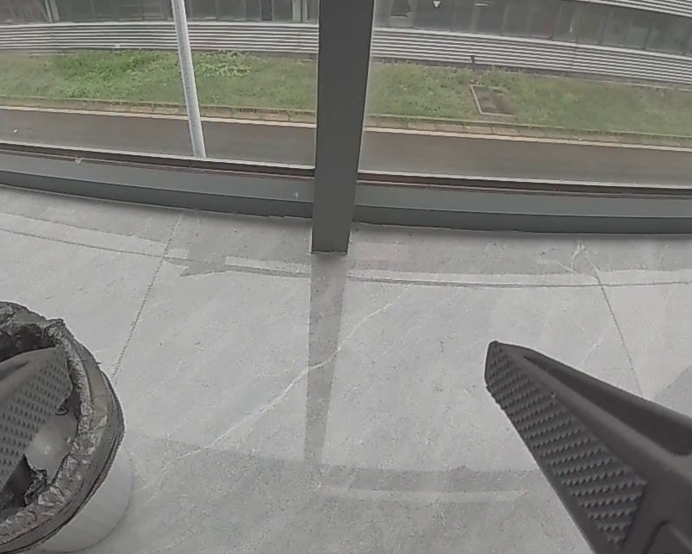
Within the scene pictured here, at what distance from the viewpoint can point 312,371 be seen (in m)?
0.678

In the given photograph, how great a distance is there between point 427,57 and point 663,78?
465 mm

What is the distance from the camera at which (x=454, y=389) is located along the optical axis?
0.678 metres

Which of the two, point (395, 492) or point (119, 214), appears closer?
point (395, 492)

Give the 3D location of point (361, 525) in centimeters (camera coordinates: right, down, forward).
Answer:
(2.6, 30.8, 55.7)

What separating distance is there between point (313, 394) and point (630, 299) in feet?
1.916

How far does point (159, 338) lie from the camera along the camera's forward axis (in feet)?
2.230

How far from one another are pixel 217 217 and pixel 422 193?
1.311 feet

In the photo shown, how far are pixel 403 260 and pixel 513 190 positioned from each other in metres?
0.273

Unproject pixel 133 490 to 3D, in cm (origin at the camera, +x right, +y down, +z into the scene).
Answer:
(-25.7, 29.0, 54.2)

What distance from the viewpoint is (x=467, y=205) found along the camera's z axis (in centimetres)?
84.8

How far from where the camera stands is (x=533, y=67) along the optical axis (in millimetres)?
699

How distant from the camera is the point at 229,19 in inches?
24.67

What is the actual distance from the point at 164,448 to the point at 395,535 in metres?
0.309

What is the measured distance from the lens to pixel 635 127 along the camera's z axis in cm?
79.2

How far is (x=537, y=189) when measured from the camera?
2.909ft

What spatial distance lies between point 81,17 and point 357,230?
0.650m

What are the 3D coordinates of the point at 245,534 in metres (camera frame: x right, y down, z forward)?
(-0.109, 0.320, 0.534)

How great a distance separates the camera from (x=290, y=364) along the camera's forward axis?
2.236 ft
